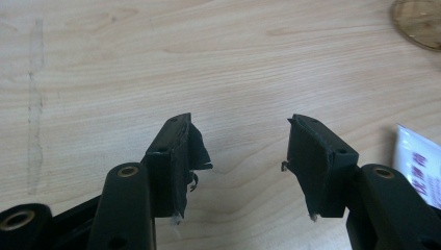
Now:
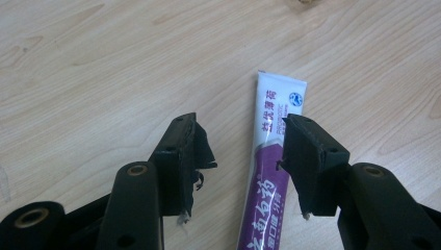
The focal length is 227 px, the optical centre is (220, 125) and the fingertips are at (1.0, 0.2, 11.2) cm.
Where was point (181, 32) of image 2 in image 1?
[299, 52]
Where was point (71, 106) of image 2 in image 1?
[148, 96]
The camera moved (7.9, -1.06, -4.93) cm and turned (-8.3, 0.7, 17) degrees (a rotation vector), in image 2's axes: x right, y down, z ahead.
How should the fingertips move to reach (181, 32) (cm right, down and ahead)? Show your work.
Same point in image 1: (299, 52)
Lens distortion: small
Without the rotation = (299, 52) rotated by (8.3, -0.7, -17) degrees = (270, -7)
Shift in x = 270 - 181 = 89 px
Pixels from centre = 270 - 220 = 50 px
Depth = (focal length × move right - pixels from centre × move ahead) / shift = (227 × 7.9 - 50 × (-4.93)) / 89 = (1793.3 - (-246.5)) / 89 = 2039.8 / 89 = 22.9 cm
Right of the camera = (x - centre x) × depth / focal length = (181 - 220) × 22.9 / 227 = -3.9 cm
Down from the camera = (y - centre y) × depth / focal length = (32 - 125) × 22.9 / 227 = -9.4 cm
From the fingertips = (right, down, depth) - fingertips = (-3.9, -9.4, 22.9) - (1.0, 0.2, 11.2) = (-4.9, -9.6, 11.7) cm
If I closed now, would that point be between the fingertips? no
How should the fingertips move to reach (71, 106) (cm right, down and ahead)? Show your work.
Same point in image 1: (148, 96)
Lens distortion: small
Without the rotation = (148, 96) rotated by (8.3, -0.7, -17) degrees = (133, 86)
Shift in x = 133 - 71 = 62 px
Pixels from centre = 133 - 220 = -87 px
Depth = (focal length × move right - pixels from centre × move ahead) / shift = (227 × 7.9 - (-87) × (-4.93)) / 62 = (1793.3 - 428.91) / 62 = 1364.39 / 62 = 22.0 cm
Right of the camera ≈ -14.7 cm
Down from the camera ≈ -1.8 cm
From the fingertips = (right, down, depth) - fingertips = (-14.7, -1.8, 22.0) - (1.0, 0.2, 11.2) = (-15.7, -2.0, 10.8) cm
If I closed now, would that point be between the fingertips? no
